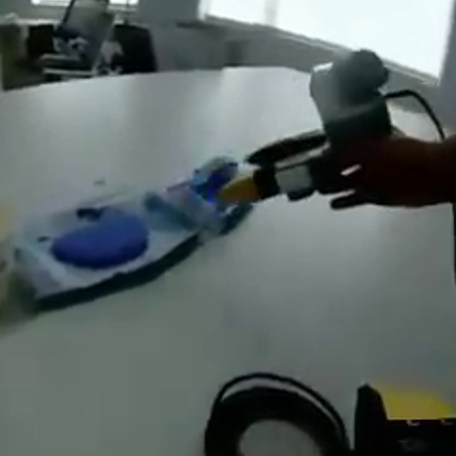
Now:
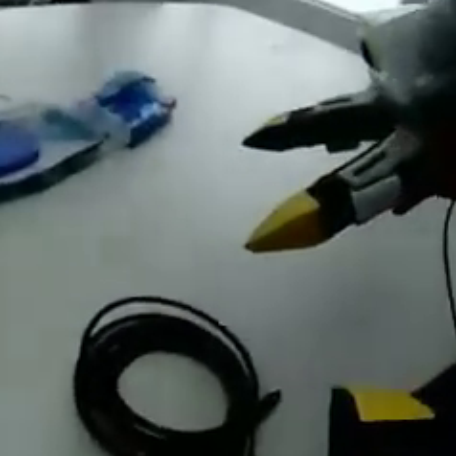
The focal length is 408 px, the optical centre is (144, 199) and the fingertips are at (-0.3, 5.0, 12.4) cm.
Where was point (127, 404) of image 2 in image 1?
out of view
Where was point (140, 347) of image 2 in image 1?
[256, 415]
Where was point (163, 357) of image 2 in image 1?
[273, 423]
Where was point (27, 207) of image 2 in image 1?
[140, 296]
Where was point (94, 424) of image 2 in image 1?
out of view
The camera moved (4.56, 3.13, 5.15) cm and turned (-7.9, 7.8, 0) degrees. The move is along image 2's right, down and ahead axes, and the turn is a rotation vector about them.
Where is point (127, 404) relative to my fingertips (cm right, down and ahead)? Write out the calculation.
Match in image 1: out of view, so can't triangulate
Estimated depth: about 20.7 cm
Right of the camera: about -0.9 cm
Down from the camera: about 11.4 cm
From the fingertips = (right, down, depth) - fingertips = (-0.9, 11.4, 20.7) - (-0.3, 5.0, 12.4) = (-0.6, 6.4, 8.3) cm
Between the fingers? no
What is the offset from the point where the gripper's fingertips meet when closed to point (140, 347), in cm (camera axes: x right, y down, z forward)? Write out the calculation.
Match in image 1: (256, 415)
Lens distortion: too large to triangulate
Estimated depth: about 23.9 cm
Right of the camera: about -0.2 cm
Down from the camera: about 9.1 cm
From the fingertips = (right, down, depth) - fingertips = (-0.2, 9.1, 23.9) - (-0.3, 5.0, 12.4) = (0.1, 4.1, 11.5) cm
Between the fingers? no
